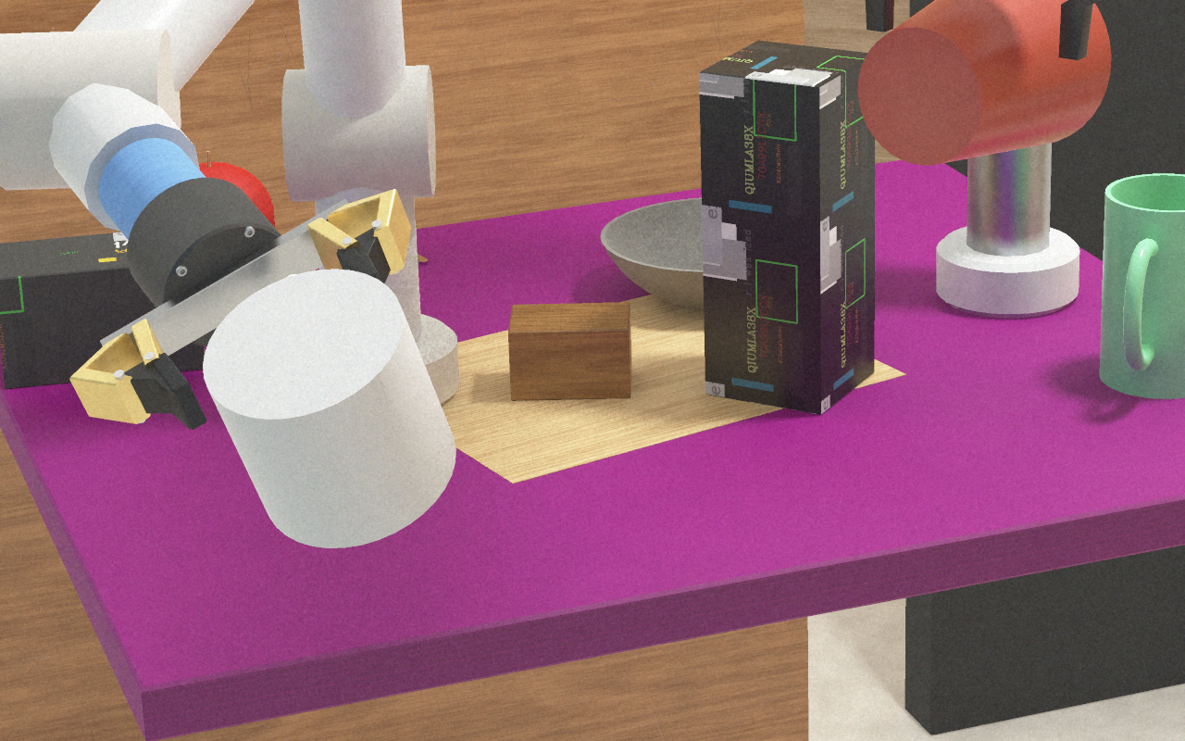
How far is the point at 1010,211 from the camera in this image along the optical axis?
1.837 m

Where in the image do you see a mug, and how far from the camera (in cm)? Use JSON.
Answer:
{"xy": [330, 408], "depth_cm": 119.4}

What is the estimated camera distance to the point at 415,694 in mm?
2465

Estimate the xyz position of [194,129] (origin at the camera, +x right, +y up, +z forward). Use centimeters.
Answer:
(-29.6, 17.9, 223.9)

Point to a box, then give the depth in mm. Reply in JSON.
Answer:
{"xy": [787, 226], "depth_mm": 1679}

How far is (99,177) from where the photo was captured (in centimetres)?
138.0

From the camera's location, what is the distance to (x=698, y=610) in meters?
1.512

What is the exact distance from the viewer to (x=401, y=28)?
166.6 centimetres

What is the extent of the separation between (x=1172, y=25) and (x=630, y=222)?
1.116 metres

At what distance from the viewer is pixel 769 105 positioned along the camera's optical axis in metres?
1.658

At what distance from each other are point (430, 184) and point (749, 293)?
19.0 centimetres

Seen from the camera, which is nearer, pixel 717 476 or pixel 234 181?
pixel 717 476

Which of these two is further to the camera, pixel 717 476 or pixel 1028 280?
pixel 1028 280

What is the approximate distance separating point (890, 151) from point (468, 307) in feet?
1.925

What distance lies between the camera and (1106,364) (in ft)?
5.692

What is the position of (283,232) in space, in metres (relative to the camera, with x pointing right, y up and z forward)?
(-0.235, 0.105, 2.291)

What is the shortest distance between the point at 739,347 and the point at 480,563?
0.839 feet

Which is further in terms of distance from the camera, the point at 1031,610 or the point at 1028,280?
the point at 1031,610

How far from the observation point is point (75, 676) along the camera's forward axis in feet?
7.730
